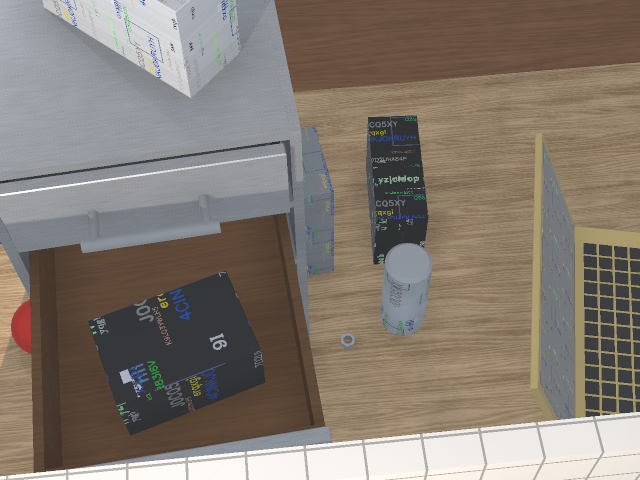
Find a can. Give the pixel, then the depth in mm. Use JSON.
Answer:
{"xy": [405, 288], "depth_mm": 1118}

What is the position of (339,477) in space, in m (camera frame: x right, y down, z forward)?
(0.010, 0.122, 0.520)

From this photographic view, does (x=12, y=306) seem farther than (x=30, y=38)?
Yes

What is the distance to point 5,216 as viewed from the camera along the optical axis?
2.586 ft

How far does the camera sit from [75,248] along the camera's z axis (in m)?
0.944

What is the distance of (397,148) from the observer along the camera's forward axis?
4.067 feet

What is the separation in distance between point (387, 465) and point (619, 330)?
2.475 feet

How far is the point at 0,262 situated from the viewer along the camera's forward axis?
4.201ft

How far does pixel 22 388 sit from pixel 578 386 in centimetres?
64.9

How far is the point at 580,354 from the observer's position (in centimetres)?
119.0

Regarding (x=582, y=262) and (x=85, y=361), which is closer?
(x=85, y=361)

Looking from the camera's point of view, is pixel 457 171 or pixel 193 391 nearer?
pixel 193 391

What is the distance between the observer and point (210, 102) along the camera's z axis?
797 millimetres

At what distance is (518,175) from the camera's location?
134.4 centimetres

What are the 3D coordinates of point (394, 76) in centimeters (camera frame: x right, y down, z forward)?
(19.4, -42.5, 262.4)

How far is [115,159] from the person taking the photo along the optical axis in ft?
2.531

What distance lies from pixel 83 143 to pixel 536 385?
19.26 inches

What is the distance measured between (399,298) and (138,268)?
1.094 ft
